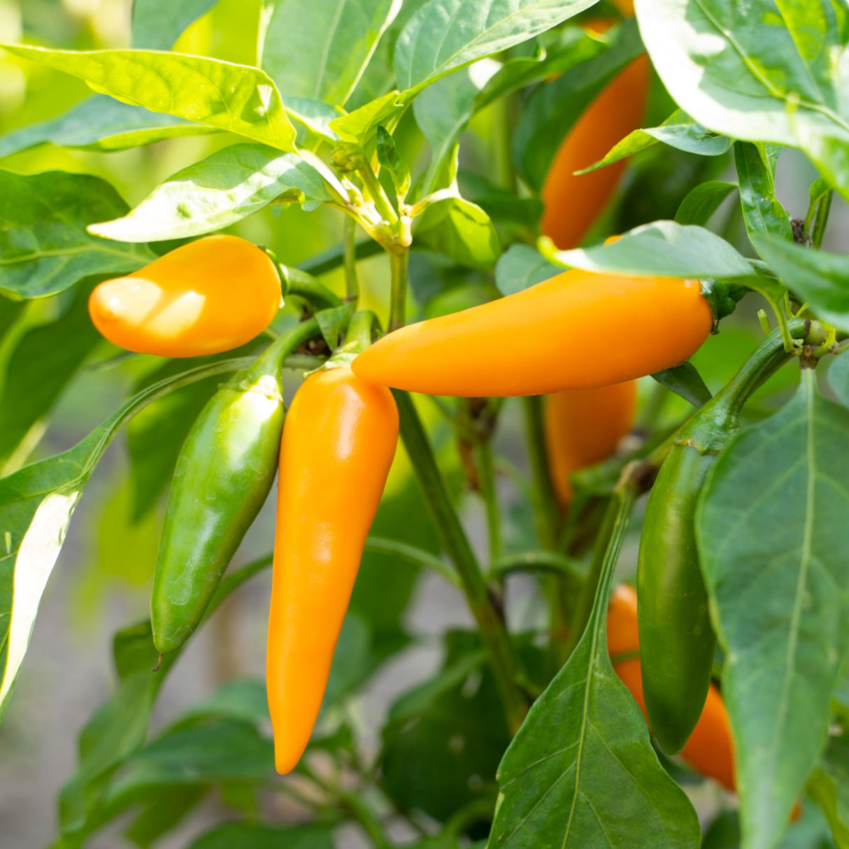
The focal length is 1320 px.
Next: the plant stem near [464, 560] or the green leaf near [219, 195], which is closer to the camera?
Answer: The green leaf
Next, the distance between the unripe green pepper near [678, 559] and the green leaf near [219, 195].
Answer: ~12.2 cm
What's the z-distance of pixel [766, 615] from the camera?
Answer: ~23.8 cm
